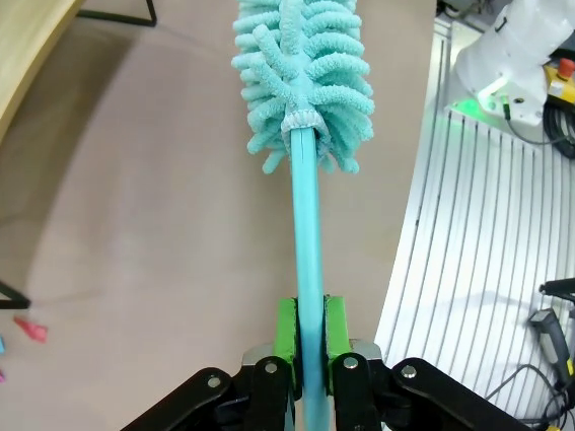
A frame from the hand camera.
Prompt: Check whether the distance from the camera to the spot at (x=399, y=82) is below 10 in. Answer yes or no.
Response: No

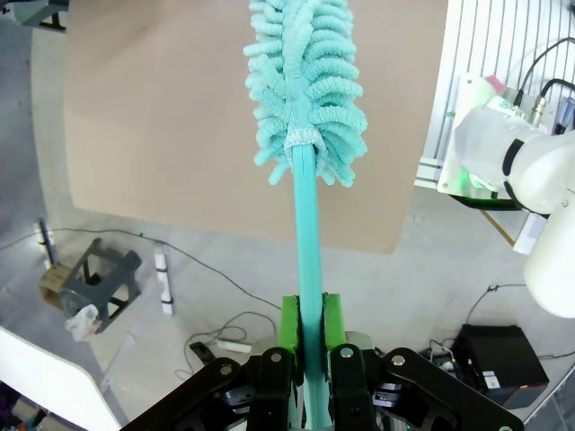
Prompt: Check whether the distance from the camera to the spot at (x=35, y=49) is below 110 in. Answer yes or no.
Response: Yes

